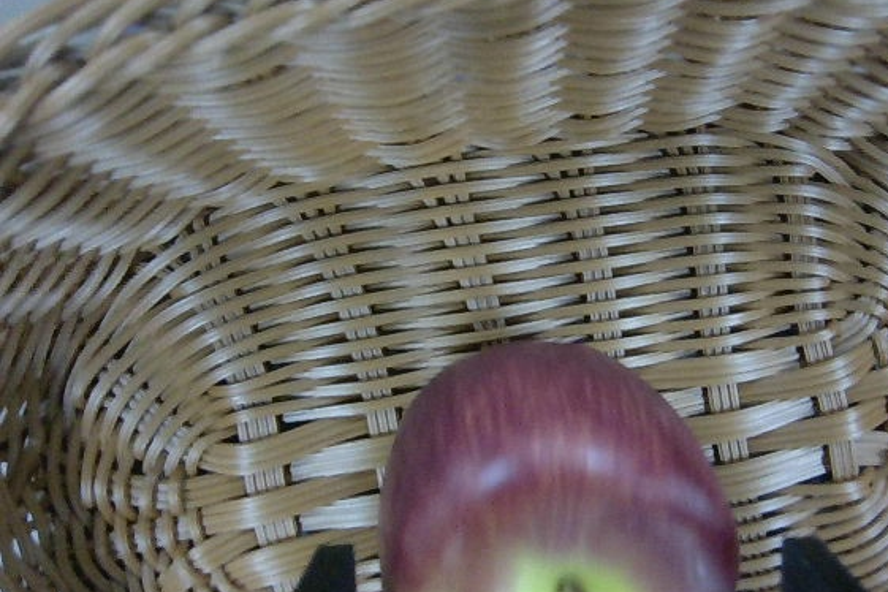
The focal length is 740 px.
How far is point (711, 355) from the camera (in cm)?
20.8
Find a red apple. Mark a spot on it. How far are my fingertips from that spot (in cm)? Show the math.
Where the fingertips would meet: at (563, 561), depth ≈ 16.0 cm
Red apple: at (557, 526), depth ≈ 13.3 cm
Ahead = object depth - fingertip depth = 13.3 - 16.0 = -2.7 cm
Right of the fingertips ≈ -0.3 cm
Down from the fingertips ≈ -1.6 cm
Distance = √(ahead² + right² + down²) = √((-2.7)² + (-0.3)² + (-1.6)²) = 3.2 cm
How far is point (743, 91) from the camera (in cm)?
18.7
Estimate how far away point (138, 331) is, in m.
0.191
